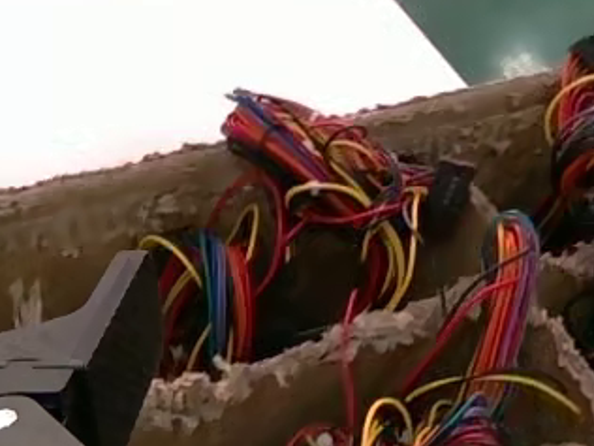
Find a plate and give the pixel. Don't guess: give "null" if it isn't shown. null
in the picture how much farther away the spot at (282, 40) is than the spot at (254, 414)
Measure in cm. 53.9
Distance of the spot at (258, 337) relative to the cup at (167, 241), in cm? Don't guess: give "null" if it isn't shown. null
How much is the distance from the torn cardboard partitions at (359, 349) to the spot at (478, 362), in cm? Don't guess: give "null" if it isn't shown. 4.7
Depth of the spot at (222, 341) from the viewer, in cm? 34.9
